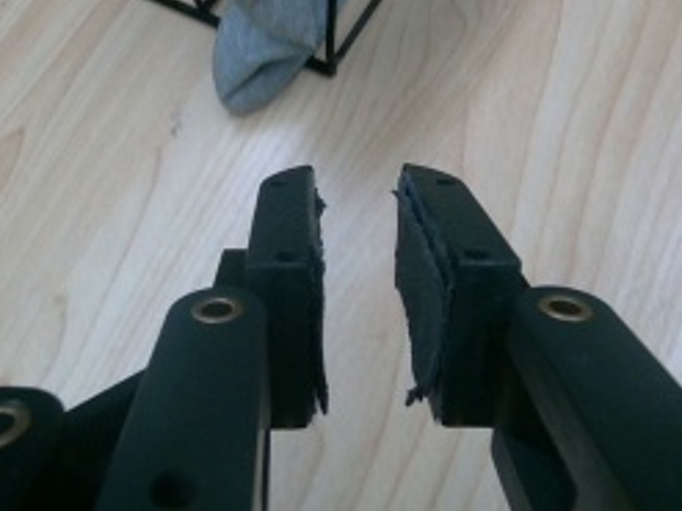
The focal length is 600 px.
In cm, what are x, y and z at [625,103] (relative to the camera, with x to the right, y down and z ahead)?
(9.4, -5.0, 19.9)

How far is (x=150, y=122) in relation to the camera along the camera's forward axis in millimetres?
228

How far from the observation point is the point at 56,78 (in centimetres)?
24.2

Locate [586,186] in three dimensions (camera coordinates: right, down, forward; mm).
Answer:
(78, -22, 193)

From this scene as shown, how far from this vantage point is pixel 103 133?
23.0 cm

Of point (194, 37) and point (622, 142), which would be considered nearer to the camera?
point (622, 142)

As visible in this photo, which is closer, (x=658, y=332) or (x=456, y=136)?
(x=658, y=332)

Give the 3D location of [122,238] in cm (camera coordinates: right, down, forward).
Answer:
(-7.9, -0.6, 21.4)

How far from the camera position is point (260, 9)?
187 mm

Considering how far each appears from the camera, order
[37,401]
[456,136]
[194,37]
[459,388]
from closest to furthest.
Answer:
[37,401], [459,388], [456,136], [194,37]

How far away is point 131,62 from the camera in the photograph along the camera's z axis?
0.782 feet

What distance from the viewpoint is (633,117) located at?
197mm

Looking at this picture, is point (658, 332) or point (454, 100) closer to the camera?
point (658, 332)

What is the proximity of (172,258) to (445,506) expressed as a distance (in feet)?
0.39

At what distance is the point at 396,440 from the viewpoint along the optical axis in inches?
7.03

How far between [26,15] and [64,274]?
0.425 feet

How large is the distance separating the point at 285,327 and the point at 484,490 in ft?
0.37

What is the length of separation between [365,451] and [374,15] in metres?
0.16

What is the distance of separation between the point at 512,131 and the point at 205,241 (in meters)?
0.11

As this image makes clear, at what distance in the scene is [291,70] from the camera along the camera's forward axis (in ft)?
0.70

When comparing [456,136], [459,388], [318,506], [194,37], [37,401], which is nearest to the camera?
[37,401]

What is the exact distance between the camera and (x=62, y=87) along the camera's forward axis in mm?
240

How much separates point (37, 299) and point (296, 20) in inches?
5.27
